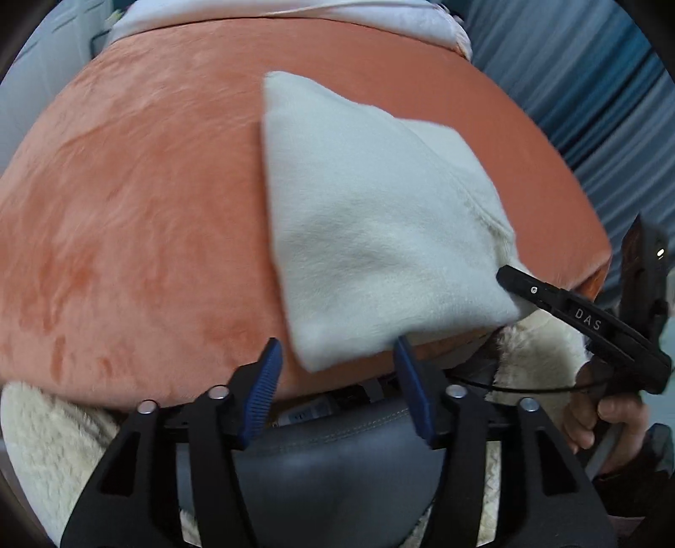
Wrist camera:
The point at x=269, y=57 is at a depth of 369 mm.
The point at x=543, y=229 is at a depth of 379 mm.
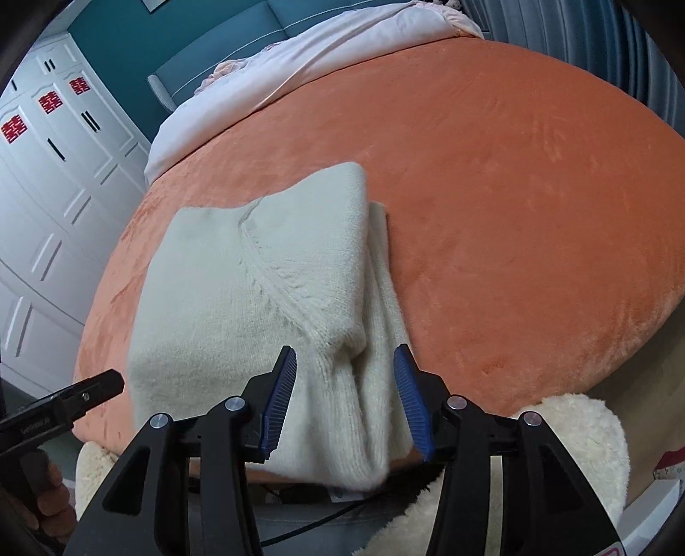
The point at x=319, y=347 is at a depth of 144 mm.
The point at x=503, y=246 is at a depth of 194 mm.
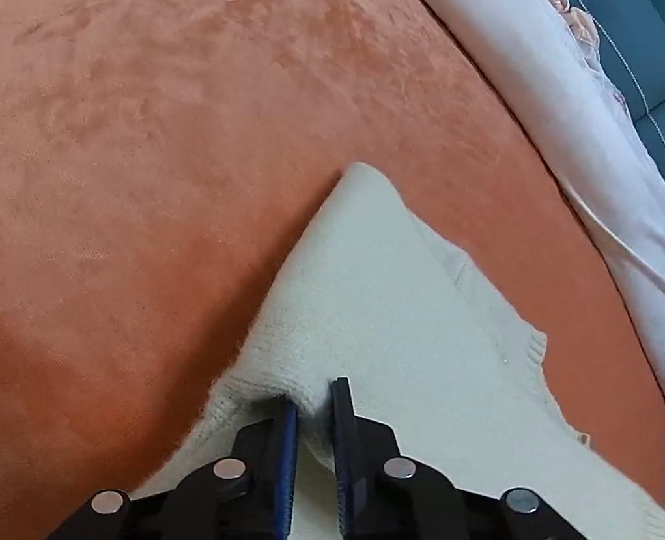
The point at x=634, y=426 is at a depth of 588 mm.
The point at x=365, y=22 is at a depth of 372 mm.
